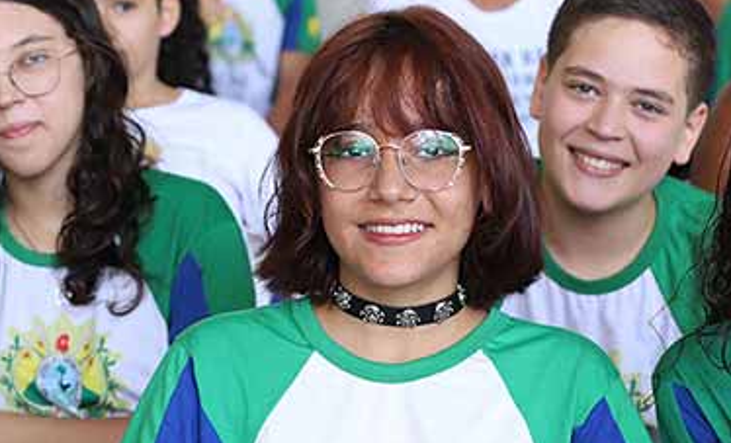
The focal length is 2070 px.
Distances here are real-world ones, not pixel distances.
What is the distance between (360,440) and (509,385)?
178 mm

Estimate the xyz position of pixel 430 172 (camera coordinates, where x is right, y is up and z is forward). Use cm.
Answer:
(7, 5, 232)

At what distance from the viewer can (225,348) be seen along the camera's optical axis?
2344 mm

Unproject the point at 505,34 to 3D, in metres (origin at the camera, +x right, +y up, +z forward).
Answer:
(0.35, 0.47, 5.28)

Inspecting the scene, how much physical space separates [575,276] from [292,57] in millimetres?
3193

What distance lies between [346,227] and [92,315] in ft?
2.57

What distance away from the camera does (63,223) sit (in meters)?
3.02

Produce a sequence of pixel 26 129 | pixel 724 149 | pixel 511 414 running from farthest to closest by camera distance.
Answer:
pixel 724 149 → pixel 26 129 → pixel 511 414

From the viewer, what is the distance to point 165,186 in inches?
123

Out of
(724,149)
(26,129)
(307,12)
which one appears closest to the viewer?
(26,129)

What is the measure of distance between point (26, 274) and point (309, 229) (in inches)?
29.5

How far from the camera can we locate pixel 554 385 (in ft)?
7.66

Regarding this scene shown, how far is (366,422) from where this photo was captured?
91.0 inches

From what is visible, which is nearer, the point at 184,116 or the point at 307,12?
the point at 184,116

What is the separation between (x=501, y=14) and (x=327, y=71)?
3.00 m

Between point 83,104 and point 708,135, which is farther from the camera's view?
point 708,135

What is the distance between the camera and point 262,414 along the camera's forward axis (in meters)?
2.32

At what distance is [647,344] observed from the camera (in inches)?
121

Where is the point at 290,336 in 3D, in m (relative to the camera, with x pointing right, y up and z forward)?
(-0.09, -0.13, 2.36)

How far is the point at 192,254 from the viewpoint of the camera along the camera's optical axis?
305cm

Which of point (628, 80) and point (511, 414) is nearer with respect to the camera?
point (511, 414)

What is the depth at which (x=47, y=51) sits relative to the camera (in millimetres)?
3048

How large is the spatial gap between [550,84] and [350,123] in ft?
2.94
